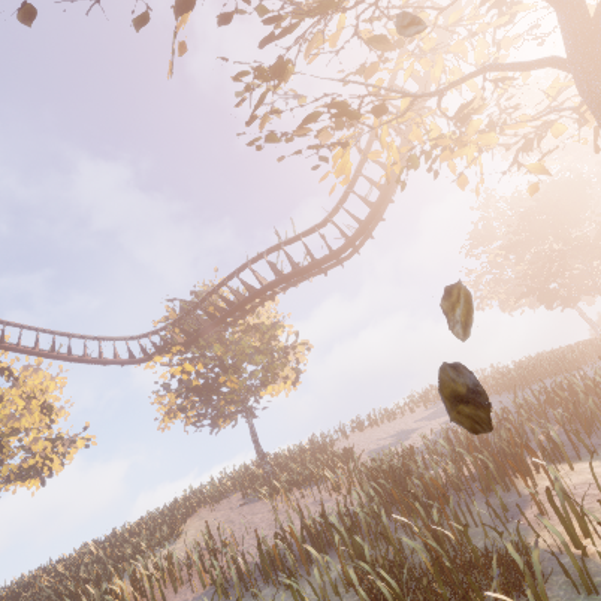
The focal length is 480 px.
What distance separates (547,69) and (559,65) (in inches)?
1933

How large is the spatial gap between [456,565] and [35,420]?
2484 cm

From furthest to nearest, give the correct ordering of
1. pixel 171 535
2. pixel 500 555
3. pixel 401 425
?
1. pixel 401 425
2. pixel 171 535
3. pixel 500 555

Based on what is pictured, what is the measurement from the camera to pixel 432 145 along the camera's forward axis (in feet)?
31.8

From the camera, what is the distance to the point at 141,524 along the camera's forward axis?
2692 centimetres

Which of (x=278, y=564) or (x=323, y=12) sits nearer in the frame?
(x=323, y=12)

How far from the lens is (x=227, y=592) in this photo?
1252cm

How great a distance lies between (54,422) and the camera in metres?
28.5

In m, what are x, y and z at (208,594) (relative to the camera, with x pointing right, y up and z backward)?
(-2.47, -7.69, -13.15)

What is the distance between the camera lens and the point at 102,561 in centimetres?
2259

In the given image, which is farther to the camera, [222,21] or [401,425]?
[401,425]

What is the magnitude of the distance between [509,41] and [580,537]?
343 inches

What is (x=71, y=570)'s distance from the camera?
2341 centimetres

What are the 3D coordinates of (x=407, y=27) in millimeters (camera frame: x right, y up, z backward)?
(873, 2258, -3823)

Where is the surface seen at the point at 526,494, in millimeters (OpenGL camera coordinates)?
(4676, -3971, -10493)

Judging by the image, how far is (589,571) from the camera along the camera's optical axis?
259 inches

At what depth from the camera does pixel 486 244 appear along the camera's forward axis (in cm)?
4835

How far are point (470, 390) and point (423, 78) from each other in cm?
2197

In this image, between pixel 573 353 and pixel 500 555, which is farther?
pixel 573 353

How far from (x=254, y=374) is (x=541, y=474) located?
15.4 m

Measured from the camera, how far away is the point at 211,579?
45.3 feet

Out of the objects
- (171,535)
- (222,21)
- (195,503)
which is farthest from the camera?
(195,503)

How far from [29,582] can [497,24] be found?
2929 cm
